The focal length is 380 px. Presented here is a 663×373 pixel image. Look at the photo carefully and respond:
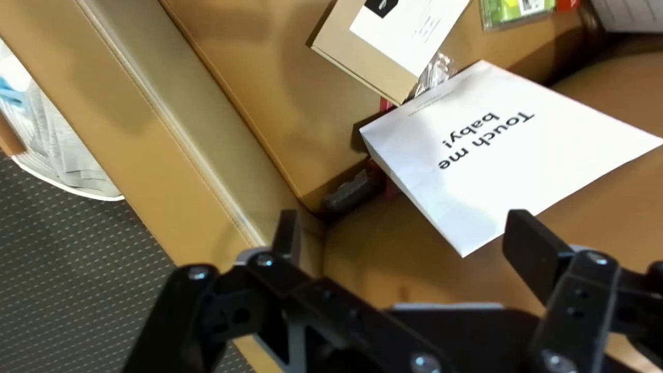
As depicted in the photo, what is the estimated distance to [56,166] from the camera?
0.613 meters

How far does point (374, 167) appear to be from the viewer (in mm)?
646

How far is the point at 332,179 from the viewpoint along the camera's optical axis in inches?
26.36

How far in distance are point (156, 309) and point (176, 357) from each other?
0.019 m

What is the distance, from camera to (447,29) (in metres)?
0.565

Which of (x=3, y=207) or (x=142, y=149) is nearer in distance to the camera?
(x=142, y=149)

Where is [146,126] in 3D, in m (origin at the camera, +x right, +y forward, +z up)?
(-0.176, 0.358, 0.057)

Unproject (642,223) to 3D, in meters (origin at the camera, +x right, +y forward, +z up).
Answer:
(0.263, 0.324, -0.031)

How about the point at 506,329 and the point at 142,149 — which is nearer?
the point at 506,329

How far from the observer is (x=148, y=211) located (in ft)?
1.221

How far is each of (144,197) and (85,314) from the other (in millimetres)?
860

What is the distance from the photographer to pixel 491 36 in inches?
23.99

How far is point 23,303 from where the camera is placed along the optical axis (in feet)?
3.246

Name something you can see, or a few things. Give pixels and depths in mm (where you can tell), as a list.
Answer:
- package (352,57): 566 mm
- paper (509,160)

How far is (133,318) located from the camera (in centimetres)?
101.3

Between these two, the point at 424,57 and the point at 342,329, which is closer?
the point at 342,329

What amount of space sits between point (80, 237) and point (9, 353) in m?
0.399

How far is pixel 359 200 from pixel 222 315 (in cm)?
55.6
